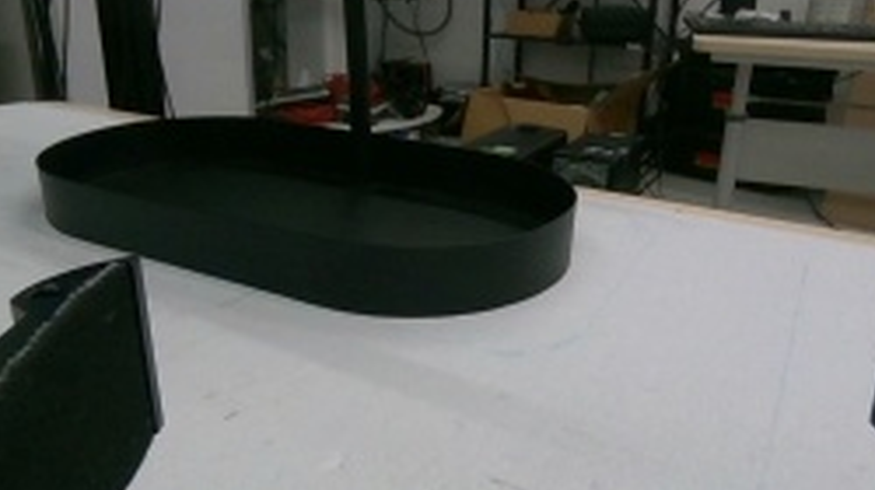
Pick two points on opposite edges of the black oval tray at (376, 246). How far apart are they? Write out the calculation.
Physical span ≈ 25.2 cm
Opposite edges: (44, 177), (567, 253)
Span in pixels = sqrt((567 - 44)^2 + (253 - 177)^2) = 528 px
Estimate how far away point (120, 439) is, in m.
0.078
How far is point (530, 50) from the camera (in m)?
3.338
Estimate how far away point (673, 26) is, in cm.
298.5
